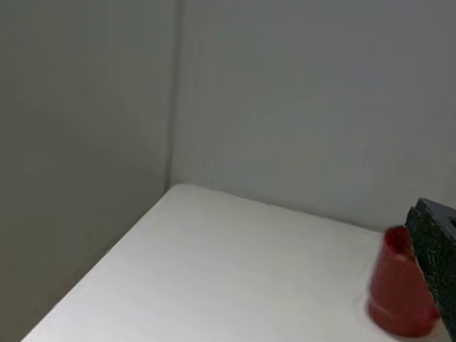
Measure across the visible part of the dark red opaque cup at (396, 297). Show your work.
Actual size ≈ 9.4 cm
Endpoints: (379, 252), (412, 337)
Apparent size = √((412 - 379)² + (337 - 252)²) = 91 px
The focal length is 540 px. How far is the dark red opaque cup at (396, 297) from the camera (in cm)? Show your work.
Distance from the camera = focal length · actual size / apparent size = 540 · 9.4 / 91 = 55.8 cm
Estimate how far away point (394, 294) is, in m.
0.521
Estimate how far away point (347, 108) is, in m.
0.663
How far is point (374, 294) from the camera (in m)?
0.547
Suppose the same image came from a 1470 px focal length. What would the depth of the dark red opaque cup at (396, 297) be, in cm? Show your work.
Distance from the camera = focal length · actual size / apparent size = 1470 · 9.4 / 91 = 151.8 cm
